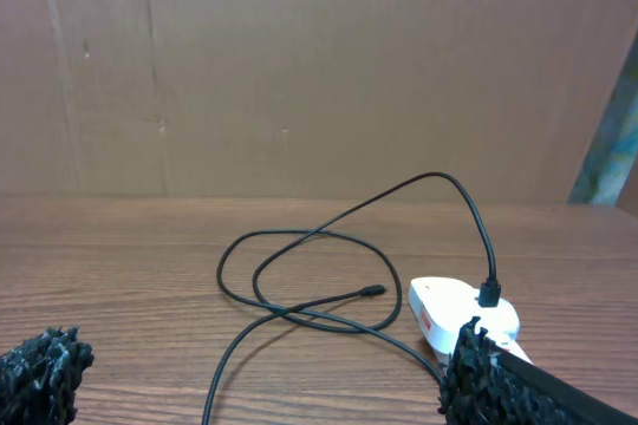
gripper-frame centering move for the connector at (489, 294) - 0.172 meters to the right, 0.111 meters down
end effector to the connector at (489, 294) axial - 0.172 meters
